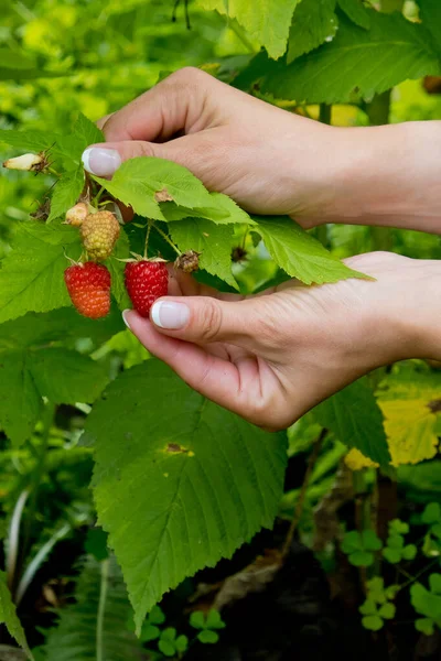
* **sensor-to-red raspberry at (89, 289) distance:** 45.4cm
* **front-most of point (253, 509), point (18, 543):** Point (253, 509)
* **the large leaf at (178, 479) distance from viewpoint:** 54.0cm
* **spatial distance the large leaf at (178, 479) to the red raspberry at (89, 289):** 12.5cm
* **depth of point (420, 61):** 57.2cm
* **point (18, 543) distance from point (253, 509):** 20.2cm
